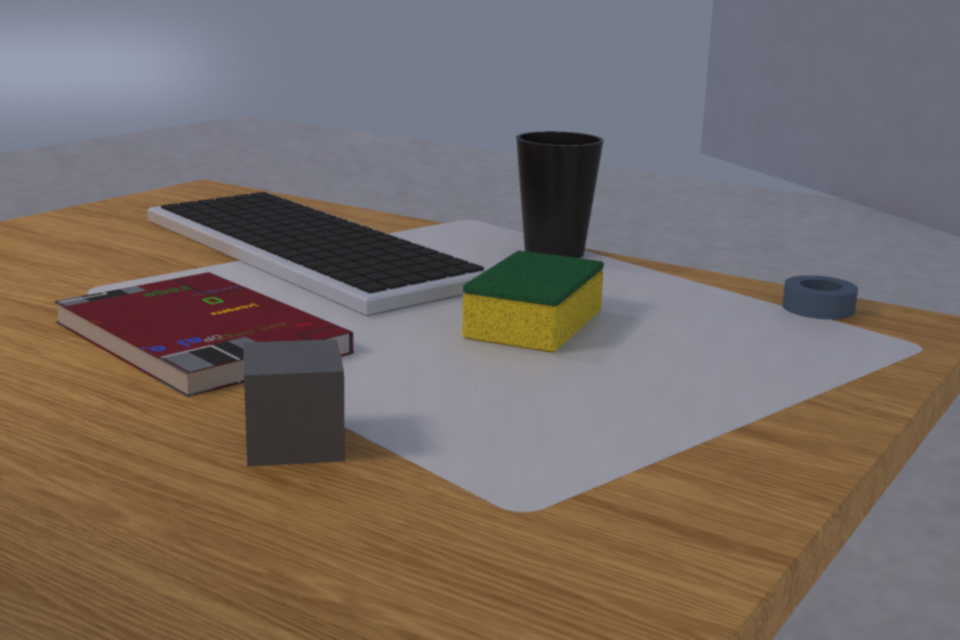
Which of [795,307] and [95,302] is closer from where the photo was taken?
[95,302]

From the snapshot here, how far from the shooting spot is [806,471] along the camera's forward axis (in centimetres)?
64.3

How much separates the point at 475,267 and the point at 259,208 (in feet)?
0.906

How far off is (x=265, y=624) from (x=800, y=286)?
560 millimetres

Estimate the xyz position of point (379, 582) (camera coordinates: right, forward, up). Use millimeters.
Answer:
(-44, 523, -115)

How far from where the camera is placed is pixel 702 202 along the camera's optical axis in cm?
508.7

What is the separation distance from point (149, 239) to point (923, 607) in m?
1.537

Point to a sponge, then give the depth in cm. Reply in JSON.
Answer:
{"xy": [532, 300], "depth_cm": 80.5}

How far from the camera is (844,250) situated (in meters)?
4.368

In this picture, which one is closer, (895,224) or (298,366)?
(298,366)

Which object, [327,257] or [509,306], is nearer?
[509,306]

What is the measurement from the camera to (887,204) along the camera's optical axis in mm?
4972

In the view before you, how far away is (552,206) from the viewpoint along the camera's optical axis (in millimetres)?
1019

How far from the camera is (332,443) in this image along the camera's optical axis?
2.083 feet

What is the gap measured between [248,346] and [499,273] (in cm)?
24.6

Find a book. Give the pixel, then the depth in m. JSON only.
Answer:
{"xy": [191, 328], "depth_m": 0.791}

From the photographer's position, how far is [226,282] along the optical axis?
0.894 meters

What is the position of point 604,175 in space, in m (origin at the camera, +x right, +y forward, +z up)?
(0.582, 5.595, 0.675)

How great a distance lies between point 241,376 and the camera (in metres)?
0.744
